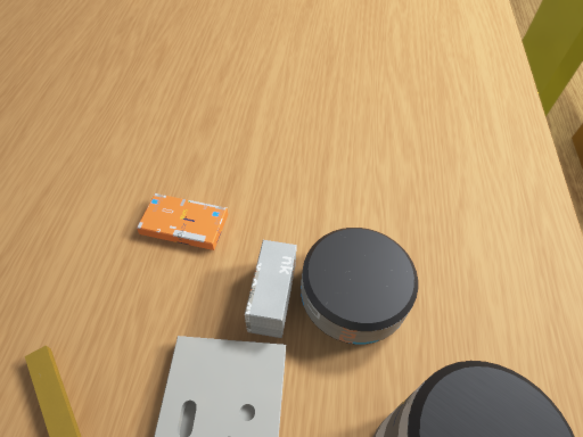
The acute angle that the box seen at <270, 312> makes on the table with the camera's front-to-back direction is 7 deg.
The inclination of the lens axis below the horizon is 55 deg.
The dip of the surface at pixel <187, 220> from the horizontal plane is 0 deg.
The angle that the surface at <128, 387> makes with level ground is 0 deg.
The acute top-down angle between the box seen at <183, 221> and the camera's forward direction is 79 deg.
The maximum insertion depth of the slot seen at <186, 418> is 0.3 inches.
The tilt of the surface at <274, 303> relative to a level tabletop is 0 deg.
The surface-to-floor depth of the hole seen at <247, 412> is 0.2 inches.
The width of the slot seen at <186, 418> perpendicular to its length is 0.4 inches.
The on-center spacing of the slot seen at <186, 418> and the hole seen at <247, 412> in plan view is 1.5 inches.
